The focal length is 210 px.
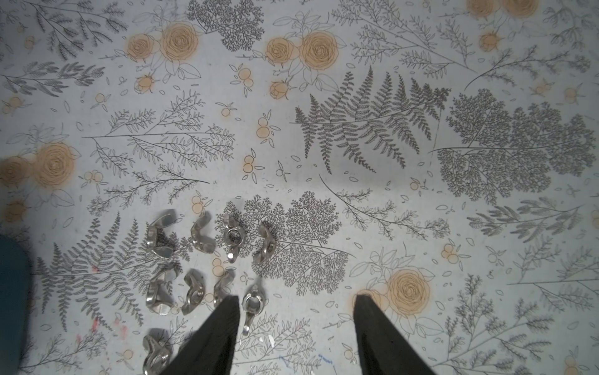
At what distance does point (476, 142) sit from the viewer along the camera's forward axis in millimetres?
205

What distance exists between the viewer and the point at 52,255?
202 millimetres

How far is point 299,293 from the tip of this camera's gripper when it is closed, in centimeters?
10.8

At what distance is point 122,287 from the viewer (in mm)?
198

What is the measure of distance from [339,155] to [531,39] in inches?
8.83

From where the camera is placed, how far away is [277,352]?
7.52 inches

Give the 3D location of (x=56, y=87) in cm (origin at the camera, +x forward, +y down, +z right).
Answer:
(21.6, -9.5, -24.7)

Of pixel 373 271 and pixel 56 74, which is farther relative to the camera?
pixel 56 74

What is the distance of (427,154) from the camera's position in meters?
0.204

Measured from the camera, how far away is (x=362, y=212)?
7.90 inches

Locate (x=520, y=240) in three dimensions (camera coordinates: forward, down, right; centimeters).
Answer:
(19.6, 4.6, 20.9)

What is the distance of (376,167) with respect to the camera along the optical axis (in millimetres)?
204

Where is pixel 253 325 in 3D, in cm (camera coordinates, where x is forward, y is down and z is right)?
(19.4, 11.8, -3.9)

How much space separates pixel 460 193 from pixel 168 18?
13.29 inches

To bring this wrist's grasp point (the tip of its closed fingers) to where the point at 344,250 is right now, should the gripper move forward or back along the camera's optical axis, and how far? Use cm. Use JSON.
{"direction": "forward", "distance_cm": 10.3}

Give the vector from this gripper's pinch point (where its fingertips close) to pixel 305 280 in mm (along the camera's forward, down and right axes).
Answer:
(101, 30, 8)

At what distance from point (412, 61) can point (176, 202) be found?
270mm

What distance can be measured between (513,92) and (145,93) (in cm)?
36.9

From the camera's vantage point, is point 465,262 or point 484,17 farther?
point 484,17

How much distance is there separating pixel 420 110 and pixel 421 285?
156 millimetres

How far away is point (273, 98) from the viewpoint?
0.211 m

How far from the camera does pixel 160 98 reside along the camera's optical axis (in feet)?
0.700

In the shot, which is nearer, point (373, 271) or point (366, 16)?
point (373, 271)

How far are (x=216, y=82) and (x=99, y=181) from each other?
14.7 cm

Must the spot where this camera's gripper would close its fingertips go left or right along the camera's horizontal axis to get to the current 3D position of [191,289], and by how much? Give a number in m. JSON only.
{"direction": "left", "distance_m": 0.095}
